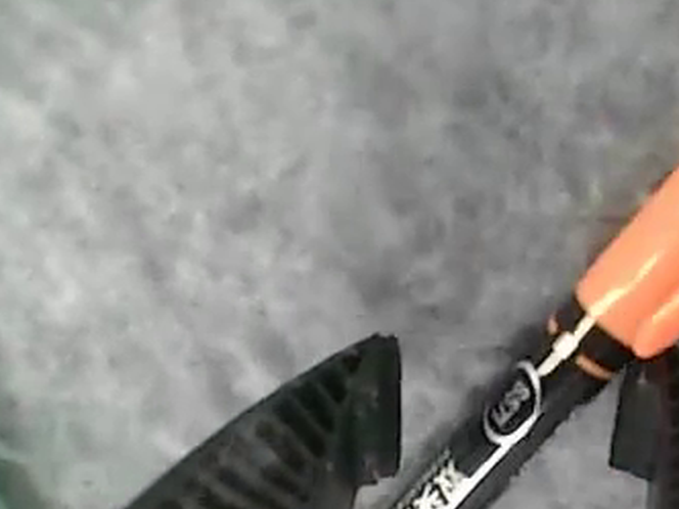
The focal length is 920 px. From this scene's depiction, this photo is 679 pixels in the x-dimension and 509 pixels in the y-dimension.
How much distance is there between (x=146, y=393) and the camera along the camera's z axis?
0.454ft

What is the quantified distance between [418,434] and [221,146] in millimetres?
49

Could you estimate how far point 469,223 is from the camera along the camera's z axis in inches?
4.76

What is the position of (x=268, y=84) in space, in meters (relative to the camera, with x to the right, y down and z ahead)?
(-0.009, -0.022, 0.120)

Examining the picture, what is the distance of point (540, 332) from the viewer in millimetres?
124

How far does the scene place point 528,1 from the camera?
110mm

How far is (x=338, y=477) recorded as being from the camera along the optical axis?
4.26 inches

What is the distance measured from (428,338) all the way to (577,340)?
0.022m

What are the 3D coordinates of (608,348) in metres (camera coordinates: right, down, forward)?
(0.034, 0.012, 0.114)

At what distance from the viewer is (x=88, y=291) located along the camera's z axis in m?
0.135

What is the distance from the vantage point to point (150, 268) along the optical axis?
0.132 m

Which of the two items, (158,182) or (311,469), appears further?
(158,182)

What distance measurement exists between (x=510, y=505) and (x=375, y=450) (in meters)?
0.029

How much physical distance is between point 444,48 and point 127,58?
0.041 metres

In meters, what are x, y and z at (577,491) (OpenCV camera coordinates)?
(0.034, 0.034, 0.130)

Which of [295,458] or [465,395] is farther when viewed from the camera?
[465,395]

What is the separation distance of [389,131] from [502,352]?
3.4 cm

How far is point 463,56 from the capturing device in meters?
0.114

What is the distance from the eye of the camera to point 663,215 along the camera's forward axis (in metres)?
0.107

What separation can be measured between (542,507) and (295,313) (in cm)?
4.5
